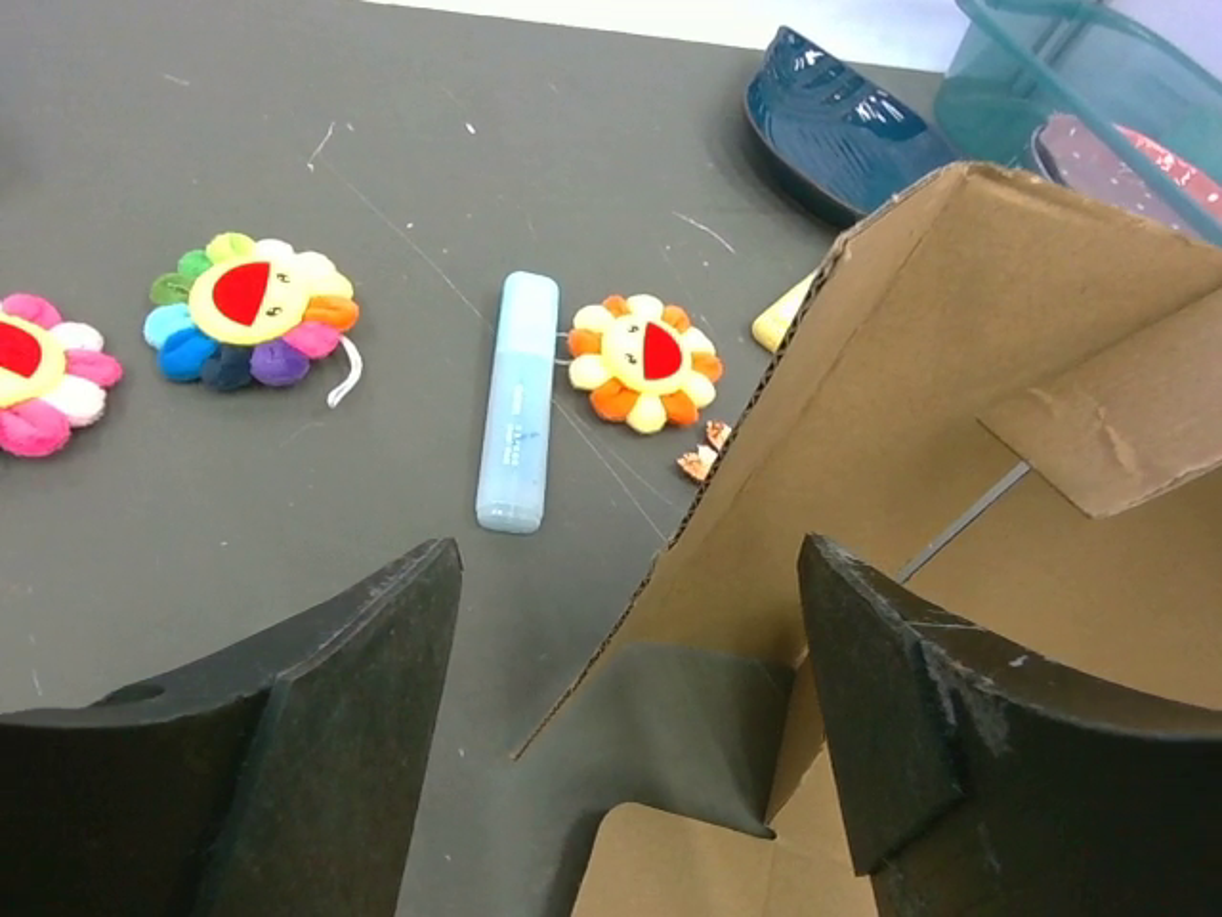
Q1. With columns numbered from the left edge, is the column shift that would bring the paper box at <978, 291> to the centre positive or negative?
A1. Negative

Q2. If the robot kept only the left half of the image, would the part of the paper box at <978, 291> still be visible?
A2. No

